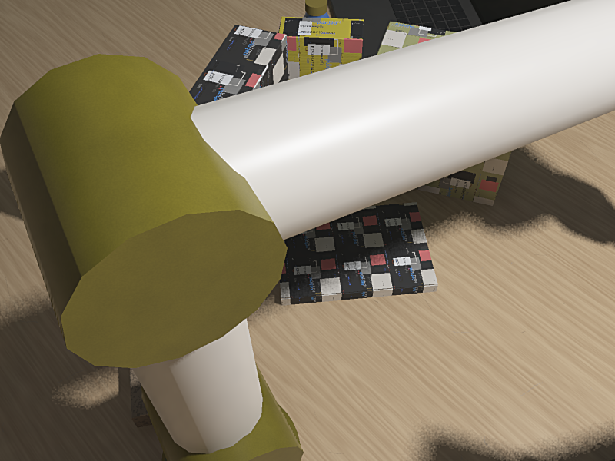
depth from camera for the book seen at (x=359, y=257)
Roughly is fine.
72 cm
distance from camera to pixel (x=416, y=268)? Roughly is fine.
71 cm
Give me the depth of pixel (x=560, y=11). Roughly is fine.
36 cm
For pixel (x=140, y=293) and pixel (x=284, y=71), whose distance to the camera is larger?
Pixel (x=284, y=71)
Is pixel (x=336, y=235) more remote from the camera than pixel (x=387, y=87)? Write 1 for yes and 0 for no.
1
